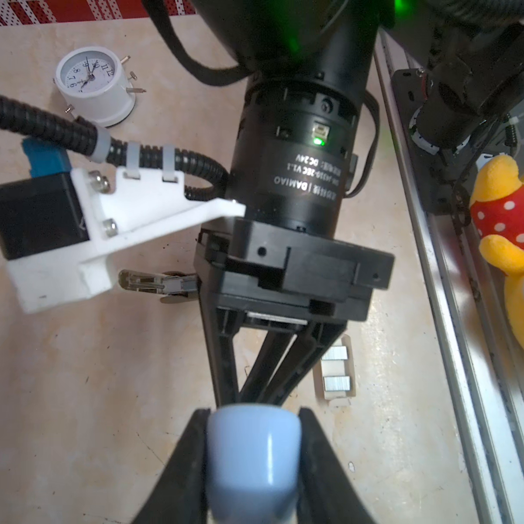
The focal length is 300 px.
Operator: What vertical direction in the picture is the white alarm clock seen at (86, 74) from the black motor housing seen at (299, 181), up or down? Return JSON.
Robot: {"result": "up"}
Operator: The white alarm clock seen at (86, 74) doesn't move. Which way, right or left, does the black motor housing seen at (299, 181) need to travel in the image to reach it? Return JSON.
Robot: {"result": "left"}
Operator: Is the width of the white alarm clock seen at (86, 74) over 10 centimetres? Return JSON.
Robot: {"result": false}
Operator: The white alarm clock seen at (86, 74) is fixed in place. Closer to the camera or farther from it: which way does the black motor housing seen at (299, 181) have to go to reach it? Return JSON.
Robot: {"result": "farther"}
